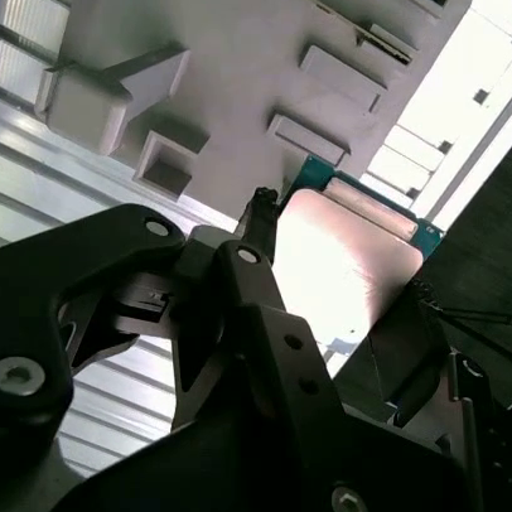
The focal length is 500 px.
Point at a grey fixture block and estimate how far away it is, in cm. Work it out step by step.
Location: (319, 63)
Opposite edges: (304, 56), (377, 100)
Size in pixels = √((377 - 304)² + (100 - 56)²) = 85 px
Real size ≈ 5.5 cm
Distance = focal length · real size / size in pixels = 500 · 5.5 / 85 = 32.4 cm
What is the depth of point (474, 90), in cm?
33.5
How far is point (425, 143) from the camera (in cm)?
35.5
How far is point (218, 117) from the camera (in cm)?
34.4
